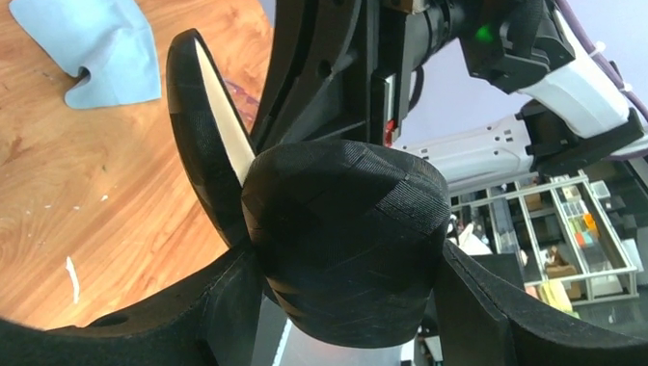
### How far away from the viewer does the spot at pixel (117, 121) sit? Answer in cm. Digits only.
39.0

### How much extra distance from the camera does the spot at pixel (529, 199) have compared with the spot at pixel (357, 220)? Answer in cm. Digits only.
447.8

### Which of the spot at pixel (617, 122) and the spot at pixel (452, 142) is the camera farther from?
spot at pixel (452, 142)

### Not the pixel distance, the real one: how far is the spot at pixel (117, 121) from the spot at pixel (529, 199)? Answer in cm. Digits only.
491.3

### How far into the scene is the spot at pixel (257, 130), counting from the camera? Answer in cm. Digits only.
21.7

